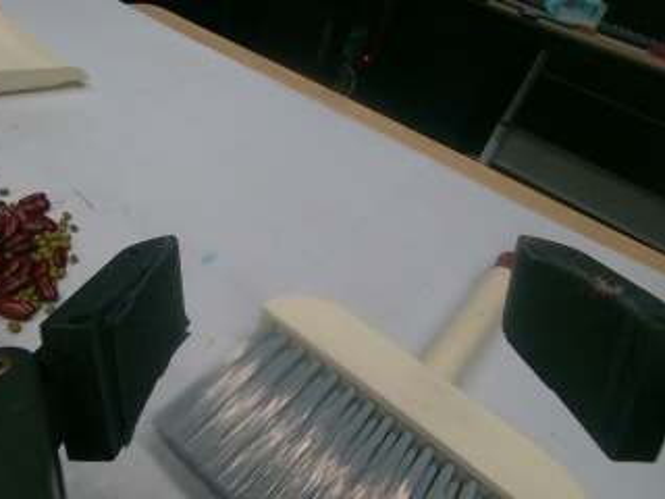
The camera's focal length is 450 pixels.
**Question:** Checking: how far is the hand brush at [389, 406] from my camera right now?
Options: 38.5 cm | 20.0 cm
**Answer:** 20.0 cm

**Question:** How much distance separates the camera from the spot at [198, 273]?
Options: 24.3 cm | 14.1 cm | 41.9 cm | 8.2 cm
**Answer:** 24.3 cm

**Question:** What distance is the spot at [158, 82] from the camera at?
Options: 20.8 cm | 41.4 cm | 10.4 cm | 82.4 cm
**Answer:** 41.4 cm

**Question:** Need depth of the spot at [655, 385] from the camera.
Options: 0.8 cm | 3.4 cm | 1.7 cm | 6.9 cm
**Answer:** 6.9 cm

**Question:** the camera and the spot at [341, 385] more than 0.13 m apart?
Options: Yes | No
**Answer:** Yes

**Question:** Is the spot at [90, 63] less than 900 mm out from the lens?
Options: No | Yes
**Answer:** Yes

